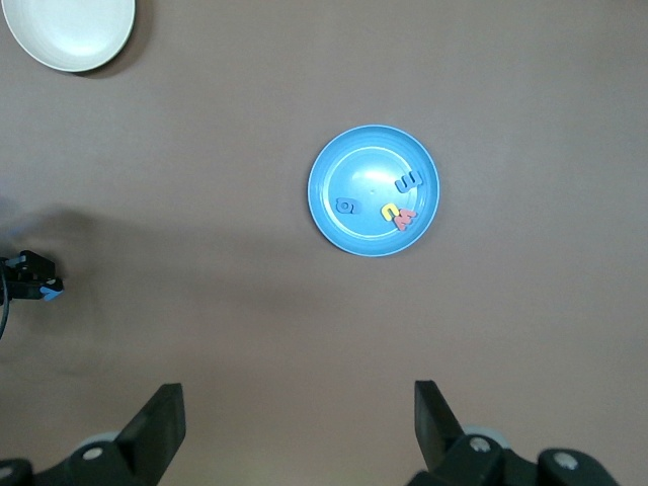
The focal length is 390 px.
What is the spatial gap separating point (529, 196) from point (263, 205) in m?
0.414

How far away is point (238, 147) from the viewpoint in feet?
2.010

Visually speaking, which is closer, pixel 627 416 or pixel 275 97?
pixel 275 97

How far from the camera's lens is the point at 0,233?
0.646 meters

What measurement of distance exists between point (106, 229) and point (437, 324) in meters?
0.562

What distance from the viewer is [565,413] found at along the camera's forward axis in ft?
2.117

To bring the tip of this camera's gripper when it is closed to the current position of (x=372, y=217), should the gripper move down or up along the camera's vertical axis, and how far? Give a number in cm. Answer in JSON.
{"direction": "up", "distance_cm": 10.3}

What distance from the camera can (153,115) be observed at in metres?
0.612

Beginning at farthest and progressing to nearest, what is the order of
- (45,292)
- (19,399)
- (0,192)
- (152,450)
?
(19,399), (0,192), (45,292), (152,450)

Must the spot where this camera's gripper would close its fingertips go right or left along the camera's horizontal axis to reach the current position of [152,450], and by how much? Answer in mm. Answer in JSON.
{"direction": "left", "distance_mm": 43}

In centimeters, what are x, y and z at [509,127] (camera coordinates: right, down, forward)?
(28.0, -17.9, 59.3)

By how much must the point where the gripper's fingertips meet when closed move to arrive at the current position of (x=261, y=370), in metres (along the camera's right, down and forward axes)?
(-0.097, 0.151, 0.492)

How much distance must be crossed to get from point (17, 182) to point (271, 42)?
0.471m

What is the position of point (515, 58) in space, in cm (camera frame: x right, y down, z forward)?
(28.4, -27.9, 58.1)

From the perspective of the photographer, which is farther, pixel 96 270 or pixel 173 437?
pixel 96 270

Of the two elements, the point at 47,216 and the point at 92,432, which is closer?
the point at 47,216

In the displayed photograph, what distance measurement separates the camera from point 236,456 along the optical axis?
677 millimetres

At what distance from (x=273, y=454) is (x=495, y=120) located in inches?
25.86

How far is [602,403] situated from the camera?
641 mm

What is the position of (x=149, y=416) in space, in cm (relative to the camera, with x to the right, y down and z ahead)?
(-5.6, 5.4, 12.2)

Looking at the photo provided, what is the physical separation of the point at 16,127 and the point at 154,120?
0.226 meters

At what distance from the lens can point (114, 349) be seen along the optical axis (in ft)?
2.172

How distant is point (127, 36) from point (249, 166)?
0.259 m

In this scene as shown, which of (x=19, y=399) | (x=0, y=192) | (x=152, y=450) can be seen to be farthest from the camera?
(x=19, y=399)

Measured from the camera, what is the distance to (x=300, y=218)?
0.622 m

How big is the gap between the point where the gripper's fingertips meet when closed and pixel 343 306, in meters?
0.477

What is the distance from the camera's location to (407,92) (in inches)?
23.35
